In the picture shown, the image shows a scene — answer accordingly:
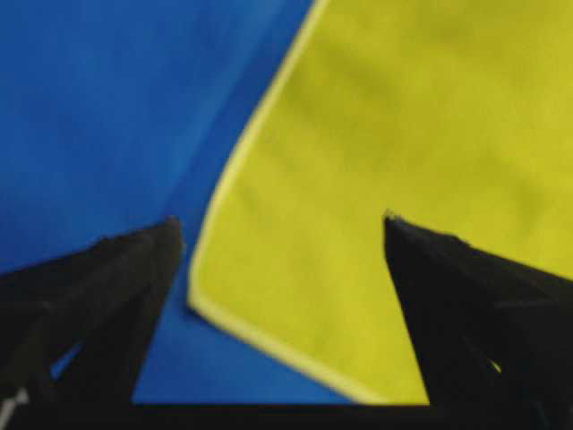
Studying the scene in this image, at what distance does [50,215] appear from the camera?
254mm

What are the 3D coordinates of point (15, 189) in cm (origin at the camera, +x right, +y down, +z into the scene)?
(-11.6, -1.0, 25.3)

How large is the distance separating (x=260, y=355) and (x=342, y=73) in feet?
0.475

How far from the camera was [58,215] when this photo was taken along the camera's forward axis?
254 mm

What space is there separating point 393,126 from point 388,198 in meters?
0.036

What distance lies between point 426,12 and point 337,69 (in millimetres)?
58

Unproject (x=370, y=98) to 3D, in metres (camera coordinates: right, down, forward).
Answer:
(0.047, -0.056, 0.286)

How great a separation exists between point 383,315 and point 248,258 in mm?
69

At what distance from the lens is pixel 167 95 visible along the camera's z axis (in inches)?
10.83

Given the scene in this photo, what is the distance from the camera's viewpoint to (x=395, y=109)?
0.286 m

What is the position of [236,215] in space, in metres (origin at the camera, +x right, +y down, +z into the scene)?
(-0.019, 0.002, 0.272)

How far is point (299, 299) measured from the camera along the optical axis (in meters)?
0.266

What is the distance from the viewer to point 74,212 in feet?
0.840

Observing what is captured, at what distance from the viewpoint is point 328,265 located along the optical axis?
27.0 centimetres

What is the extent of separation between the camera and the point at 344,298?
0.878 feet

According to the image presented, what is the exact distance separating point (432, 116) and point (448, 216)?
51 millimetres

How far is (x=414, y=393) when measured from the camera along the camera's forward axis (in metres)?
0.260

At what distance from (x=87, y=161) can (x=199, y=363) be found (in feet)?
0.344
